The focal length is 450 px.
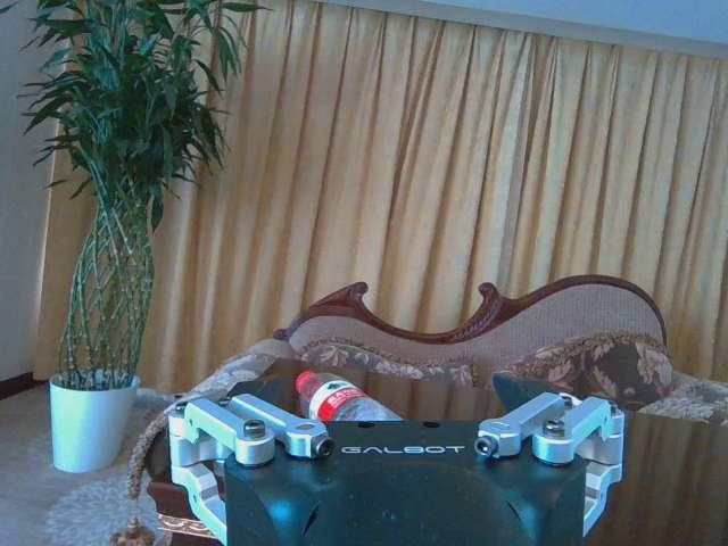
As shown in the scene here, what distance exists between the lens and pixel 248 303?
2.525 metres

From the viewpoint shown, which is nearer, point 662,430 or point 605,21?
point 662,430

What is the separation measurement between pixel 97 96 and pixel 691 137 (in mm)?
2926

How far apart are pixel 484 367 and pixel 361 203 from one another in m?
1.141

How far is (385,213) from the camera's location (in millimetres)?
2448

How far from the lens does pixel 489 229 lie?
8.045 ft

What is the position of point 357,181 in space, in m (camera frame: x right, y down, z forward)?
(-0.046, -0.539, 2.489)

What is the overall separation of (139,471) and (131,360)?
966 mm

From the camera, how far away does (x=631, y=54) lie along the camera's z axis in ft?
8.072

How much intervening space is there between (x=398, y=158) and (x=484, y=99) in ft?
1.869

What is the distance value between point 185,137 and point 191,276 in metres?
0.823

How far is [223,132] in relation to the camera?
2.437 metres

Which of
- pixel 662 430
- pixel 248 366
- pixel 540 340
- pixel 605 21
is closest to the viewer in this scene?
pixel 662 430

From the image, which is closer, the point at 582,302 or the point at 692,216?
the point at 582,302

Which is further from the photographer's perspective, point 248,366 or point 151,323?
point 151,323

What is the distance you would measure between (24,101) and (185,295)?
124.0 cm

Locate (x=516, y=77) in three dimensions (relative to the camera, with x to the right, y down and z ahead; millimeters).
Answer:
(820, -1091, 2423)

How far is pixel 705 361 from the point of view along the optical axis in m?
2.435

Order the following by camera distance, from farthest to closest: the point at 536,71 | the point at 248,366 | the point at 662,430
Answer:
1. the point at 536,71
2. the point at 248,366
3. the point at 662,430

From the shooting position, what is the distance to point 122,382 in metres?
1.903

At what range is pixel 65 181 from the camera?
7.870ft

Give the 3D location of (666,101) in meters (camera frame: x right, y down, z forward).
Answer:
(1.660, -0.979, 2.461)

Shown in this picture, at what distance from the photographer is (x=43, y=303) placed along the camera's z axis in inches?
98.48
